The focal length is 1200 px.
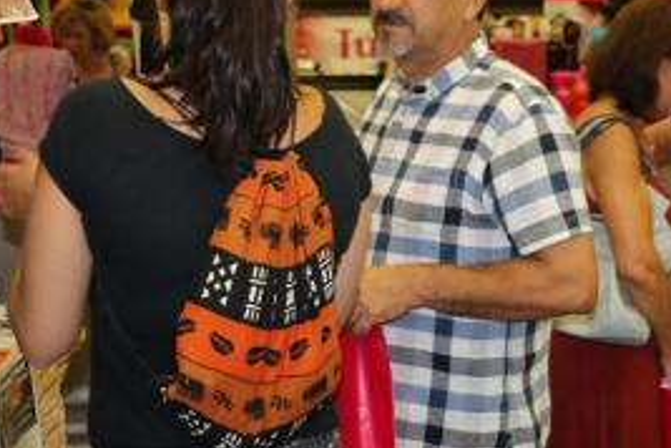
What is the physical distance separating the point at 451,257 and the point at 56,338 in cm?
70

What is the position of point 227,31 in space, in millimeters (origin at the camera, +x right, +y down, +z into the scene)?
(-127, -227, 1413)

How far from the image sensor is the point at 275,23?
145 centimetres

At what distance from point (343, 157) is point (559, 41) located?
9987 mm

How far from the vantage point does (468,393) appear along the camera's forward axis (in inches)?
77.7

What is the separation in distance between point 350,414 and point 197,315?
21.7 inches

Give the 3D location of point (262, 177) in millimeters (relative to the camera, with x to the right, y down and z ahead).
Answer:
(-85, -56, 1426)

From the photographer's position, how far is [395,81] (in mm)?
2156

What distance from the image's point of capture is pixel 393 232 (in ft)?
6.58

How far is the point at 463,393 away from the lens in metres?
1.98

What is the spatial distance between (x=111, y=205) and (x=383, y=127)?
83 centimetres

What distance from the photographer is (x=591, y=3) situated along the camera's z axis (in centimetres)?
1078

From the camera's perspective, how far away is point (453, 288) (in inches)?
74.0

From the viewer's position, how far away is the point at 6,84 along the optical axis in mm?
4439

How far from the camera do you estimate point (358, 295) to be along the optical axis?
1.79 meters

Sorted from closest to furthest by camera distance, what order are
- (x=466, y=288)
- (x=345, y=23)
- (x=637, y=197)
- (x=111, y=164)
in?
(x=111, y=164)
(x=466, y=288)
(x=637, y=197)
(x=345, y=23)

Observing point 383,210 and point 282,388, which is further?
point 383,210

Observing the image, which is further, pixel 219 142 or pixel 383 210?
pixel 383 210

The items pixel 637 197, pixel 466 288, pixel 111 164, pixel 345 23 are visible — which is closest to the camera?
pixel 111 164

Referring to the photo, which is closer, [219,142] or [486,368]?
[219,142]

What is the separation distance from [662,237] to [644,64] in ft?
1.33

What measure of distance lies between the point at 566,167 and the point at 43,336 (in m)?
0.86

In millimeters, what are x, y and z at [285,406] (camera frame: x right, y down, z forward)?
(-60, 222, 1482)
